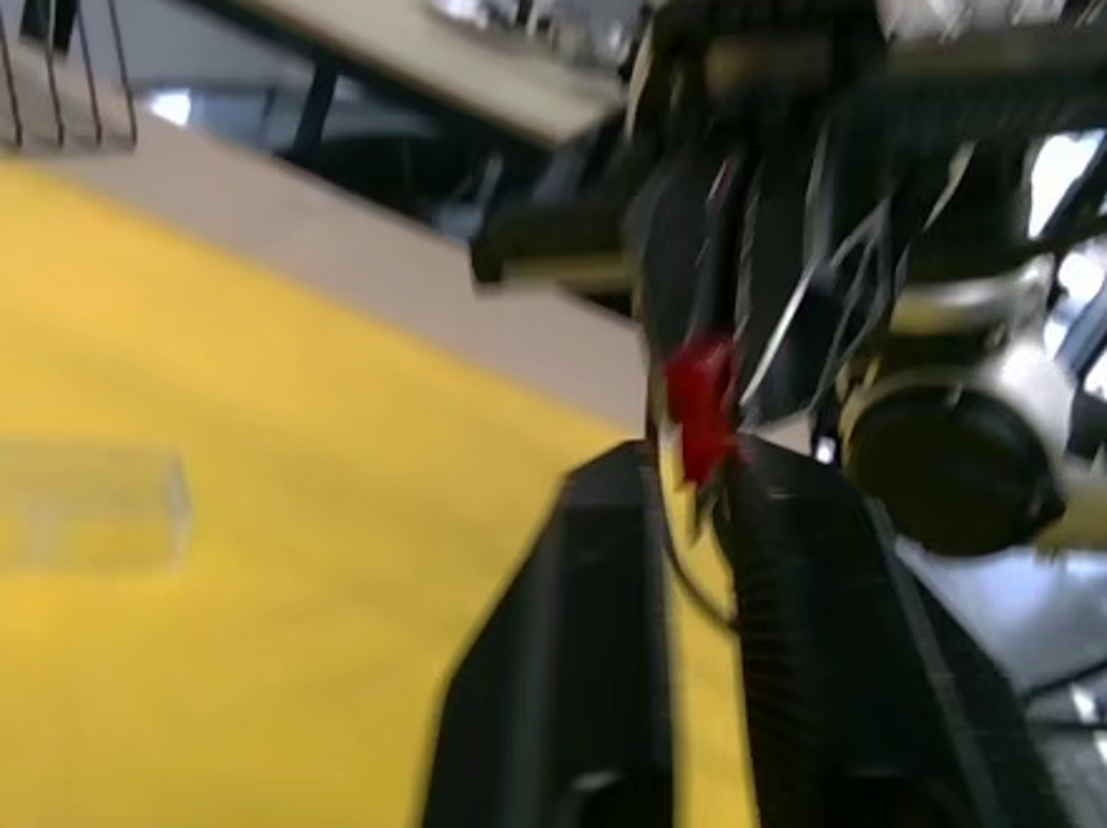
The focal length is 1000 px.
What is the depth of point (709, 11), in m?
0.16
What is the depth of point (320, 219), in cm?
66.5
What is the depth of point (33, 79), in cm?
65.0
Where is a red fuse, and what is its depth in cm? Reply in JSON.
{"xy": [701, 372], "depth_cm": 9.8}
